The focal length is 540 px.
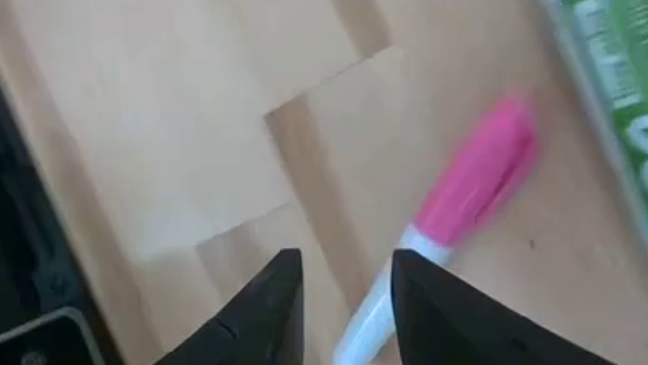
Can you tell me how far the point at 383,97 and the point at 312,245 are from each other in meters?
0.047

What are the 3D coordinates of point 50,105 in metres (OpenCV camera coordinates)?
(-0.099, -0.028, 0.188)

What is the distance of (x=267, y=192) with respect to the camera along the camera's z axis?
0.158 metres

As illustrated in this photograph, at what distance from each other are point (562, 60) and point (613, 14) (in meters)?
0.020

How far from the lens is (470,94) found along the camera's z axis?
0.429 feet

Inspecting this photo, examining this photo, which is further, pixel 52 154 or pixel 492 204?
pixel 52 154

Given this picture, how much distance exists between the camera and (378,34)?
0.447 feet

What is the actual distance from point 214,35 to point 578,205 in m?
0.107

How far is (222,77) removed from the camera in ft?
0.515

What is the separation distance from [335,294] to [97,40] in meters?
0.113

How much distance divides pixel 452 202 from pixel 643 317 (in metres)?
0.049

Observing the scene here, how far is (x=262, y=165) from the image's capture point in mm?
157

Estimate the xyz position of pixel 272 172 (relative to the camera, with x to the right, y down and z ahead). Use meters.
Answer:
(-0.015, -0.003, 0.156)

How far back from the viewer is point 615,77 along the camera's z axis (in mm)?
104

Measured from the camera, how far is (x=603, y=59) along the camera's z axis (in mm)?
104

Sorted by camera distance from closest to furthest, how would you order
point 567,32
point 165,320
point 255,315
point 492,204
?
point 255,315, point 567,32, point 492,204, point 165,320

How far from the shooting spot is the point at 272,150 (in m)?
0.155

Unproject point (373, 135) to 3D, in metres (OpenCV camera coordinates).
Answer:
(0.013, -0.012, 0.142)

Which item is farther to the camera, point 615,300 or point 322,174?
point 322,174

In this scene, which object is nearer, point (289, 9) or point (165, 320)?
point (289, 9)

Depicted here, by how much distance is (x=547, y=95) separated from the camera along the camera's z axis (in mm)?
124

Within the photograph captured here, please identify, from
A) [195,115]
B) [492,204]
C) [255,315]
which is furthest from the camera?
[195,115]

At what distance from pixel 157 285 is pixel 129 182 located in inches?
1.45
